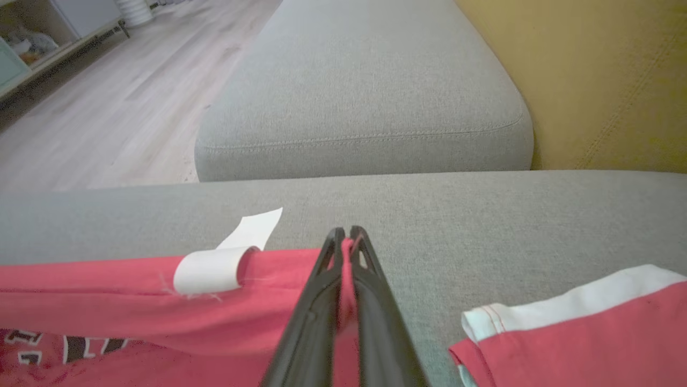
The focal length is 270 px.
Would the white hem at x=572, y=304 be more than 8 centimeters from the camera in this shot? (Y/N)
Y
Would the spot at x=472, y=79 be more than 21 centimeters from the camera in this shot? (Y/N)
Y
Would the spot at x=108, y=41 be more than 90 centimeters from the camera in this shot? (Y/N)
Y
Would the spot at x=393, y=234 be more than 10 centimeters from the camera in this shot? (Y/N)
Y
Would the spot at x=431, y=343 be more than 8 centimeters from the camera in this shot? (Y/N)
Y
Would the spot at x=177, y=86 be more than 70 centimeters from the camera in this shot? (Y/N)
Y
